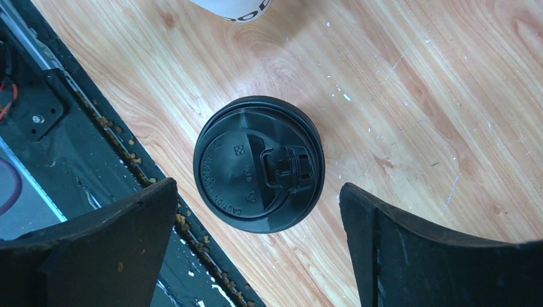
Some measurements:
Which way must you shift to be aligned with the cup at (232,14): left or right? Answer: Left.
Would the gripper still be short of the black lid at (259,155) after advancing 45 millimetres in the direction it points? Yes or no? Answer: No.
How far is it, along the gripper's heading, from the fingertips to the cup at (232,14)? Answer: 149 millimetres.
